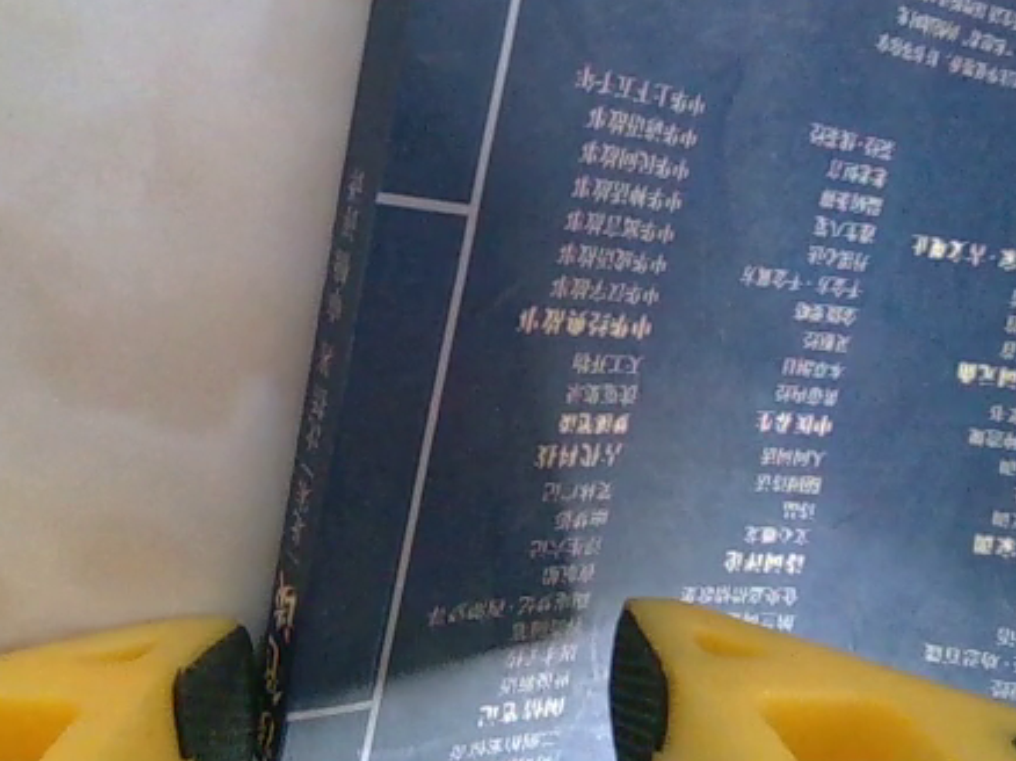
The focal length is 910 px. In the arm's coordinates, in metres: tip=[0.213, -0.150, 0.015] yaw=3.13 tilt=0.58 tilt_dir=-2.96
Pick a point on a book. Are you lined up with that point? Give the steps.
Book: pixel (731, 325)
Going straight down, the gripper lands at: (439, 636)
Error right in the image ≈ 0.031 m
Error up in the image ≈ 0.029 m
Image right, in the arm's axes = (cos(yaw), sin(yaw)) = (cos(3.13), sin(3.13)) = (-1.000, 0.012)
Image up, in the arm's axes = (-sin(yaw), cos(yaw)) = (-0.012, -1.000)
Move = error right * image right + error up * image up = 0.031 * (-1.000, 0.012) + 0.029 * (-0.012, -1.000) = (-0.031, -0.029) m
Goal = tip + move = (0.213, -0.150) + (-0.031, -0.029) = (0.182, -0.179) m
Length of the move = sqrt((-0.031)^2 + (-0.029)^2) = 0.042 m
Lined up (within 0.02 m)? 0.042 >= 0.02, so no
